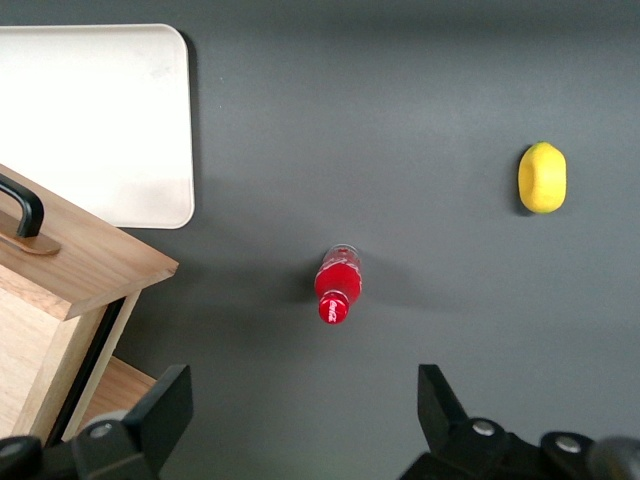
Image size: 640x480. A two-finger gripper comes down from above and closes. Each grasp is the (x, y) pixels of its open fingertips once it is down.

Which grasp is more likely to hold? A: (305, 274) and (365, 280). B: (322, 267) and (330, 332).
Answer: B

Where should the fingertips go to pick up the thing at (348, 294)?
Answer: [[306, 296], [365, 297]]

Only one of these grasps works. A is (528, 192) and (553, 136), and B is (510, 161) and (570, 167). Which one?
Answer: B

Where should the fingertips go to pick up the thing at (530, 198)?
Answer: [[527, 213], [556, 143]]

